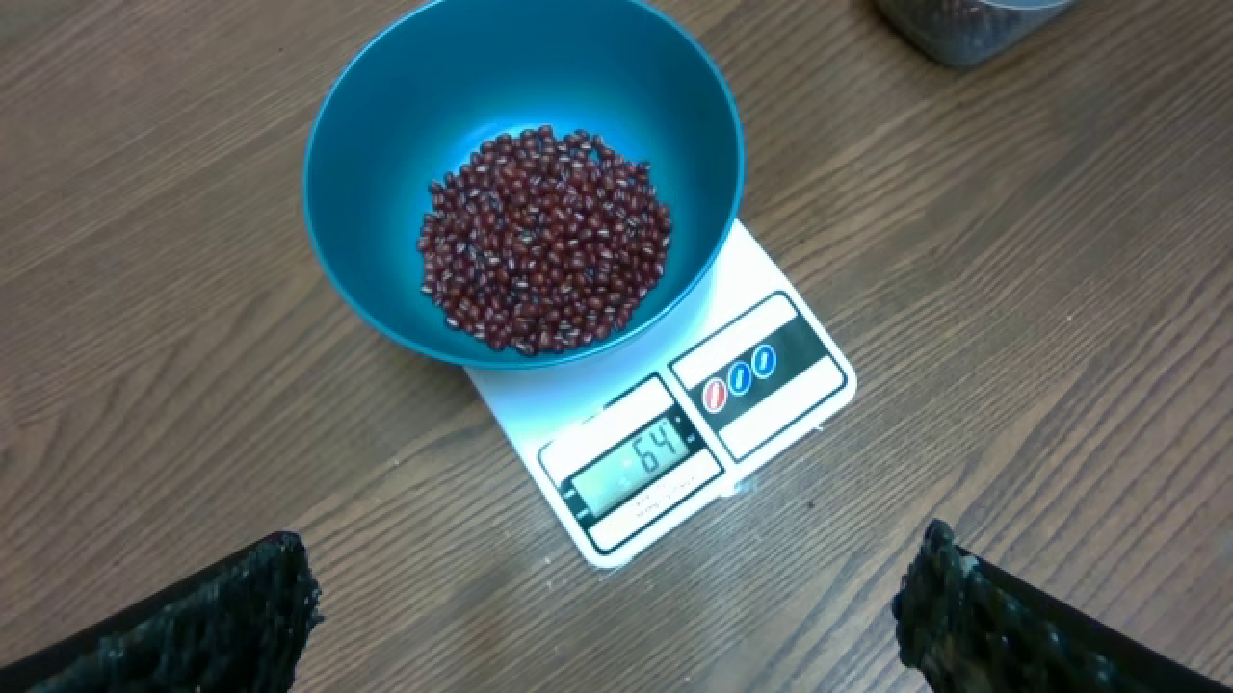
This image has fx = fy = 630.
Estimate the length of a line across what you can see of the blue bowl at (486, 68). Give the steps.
Physical size ≈ 16.6 cm
Edges: (303, 183), (742, 183)
Size in the image = 742 - 303 = 439 px
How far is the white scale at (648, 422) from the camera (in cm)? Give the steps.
Physical size ≈ 15.3 cm
Edges: (533, 476), (801, 298)
Size in the image = √((801 - 533)² + (476 - 298)²) = 322 px
Depth = focal length × physical size / size in the image = 630 × 15.3 / 322 = 29.9 cm
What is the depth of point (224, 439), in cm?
31.3
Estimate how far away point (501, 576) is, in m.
0.29
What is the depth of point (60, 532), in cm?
30.2
